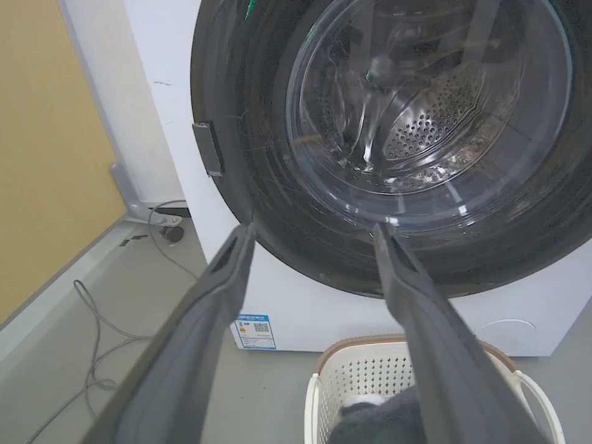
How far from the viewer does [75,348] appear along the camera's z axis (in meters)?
0.73

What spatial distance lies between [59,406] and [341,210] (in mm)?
678

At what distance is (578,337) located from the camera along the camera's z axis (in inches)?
22.43

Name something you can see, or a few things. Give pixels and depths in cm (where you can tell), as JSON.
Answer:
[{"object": "yellow wall", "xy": [2, 173], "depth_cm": 69.6}, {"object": "small dark catch", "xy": [209, 147], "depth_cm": 32.9}, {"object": "clear glass bowl", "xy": [428, 105]}]

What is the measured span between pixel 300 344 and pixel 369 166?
37.0 cm

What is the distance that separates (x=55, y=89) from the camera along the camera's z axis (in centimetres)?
78.8

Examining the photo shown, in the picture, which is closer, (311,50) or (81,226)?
(311,50)

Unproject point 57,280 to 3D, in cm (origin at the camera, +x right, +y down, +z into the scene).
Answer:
(-64.5, 16.0, 84.7)

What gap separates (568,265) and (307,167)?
0.40m

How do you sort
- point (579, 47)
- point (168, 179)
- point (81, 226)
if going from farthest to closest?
point (168, 179) > point (81, 226) > point (579, 47)

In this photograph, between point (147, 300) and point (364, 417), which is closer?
point (364, 417)

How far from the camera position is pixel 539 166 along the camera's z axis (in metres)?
0.33

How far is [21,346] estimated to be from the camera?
29.29 inches

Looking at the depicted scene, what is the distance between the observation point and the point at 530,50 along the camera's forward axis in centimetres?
28.8

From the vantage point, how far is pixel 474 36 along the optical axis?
0.995 ft

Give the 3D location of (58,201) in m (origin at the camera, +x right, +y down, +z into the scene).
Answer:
(-0.632, -0.053, 0.828)

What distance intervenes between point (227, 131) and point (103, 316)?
28.12 inches

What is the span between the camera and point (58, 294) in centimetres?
85.0
